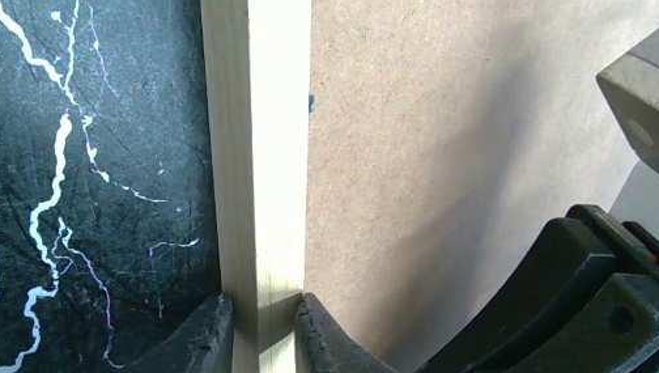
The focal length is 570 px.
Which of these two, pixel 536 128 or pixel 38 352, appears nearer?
pixel 38 352

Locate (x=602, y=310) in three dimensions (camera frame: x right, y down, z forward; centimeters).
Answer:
(7.5, 3.5, 16.2)

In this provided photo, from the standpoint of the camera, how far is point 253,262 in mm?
132

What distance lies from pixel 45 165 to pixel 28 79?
16 mm

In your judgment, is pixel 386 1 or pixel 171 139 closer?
pixel 171 139

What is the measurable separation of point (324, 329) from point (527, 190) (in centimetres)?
17.4

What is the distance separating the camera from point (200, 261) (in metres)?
0.14

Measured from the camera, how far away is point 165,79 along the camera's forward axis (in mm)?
109

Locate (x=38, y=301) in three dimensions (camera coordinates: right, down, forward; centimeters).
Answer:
(-5.8, 2.3, 10.6)

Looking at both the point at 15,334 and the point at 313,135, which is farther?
the point at 313,135

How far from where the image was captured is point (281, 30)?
0.11 metres

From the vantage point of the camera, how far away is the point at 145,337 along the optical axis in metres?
0.13

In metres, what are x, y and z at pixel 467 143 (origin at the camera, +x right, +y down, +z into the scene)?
(0.047, -0.014, 0.202)

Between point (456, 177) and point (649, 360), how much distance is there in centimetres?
8.2

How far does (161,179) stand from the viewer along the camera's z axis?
117 mm

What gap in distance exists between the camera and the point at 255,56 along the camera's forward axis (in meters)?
0.11

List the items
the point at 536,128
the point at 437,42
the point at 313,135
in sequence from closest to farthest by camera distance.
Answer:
the point at 313,135 < the point at 437,42 < the point at 536,128

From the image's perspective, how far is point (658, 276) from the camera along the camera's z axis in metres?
0.17

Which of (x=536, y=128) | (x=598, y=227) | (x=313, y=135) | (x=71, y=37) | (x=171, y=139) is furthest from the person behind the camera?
(x=536, y=128)

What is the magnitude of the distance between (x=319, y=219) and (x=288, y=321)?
0.095 feet

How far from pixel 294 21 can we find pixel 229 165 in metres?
0.03

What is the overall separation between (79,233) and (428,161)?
0.378 ft

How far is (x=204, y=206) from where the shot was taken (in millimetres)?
129
